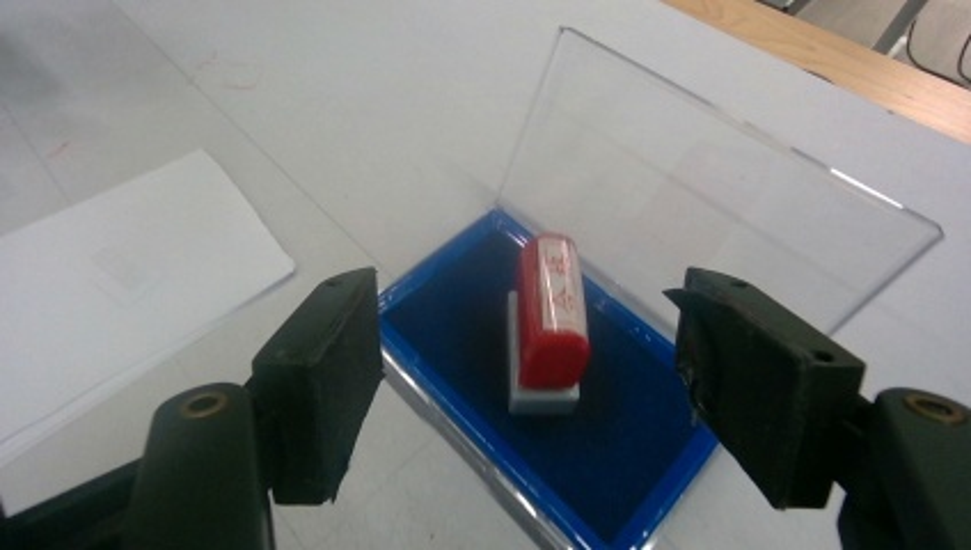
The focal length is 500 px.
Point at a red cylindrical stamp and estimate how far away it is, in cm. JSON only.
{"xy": [555, 344], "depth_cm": 15.0}
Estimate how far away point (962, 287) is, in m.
0.23
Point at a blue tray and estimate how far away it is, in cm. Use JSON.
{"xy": [601, 464], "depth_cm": 17.3}
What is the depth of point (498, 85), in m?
0.31
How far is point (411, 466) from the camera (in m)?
0.19
